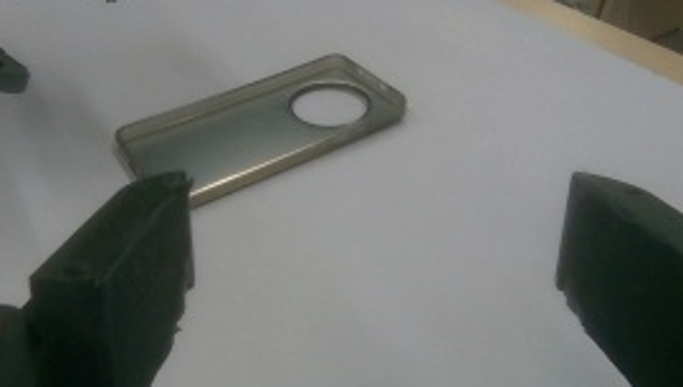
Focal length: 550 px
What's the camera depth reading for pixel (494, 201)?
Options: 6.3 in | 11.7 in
11.7 in
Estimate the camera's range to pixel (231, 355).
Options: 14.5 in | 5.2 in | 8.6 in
8.6 in
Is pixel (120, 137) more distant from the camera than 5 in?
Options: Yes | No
Yes
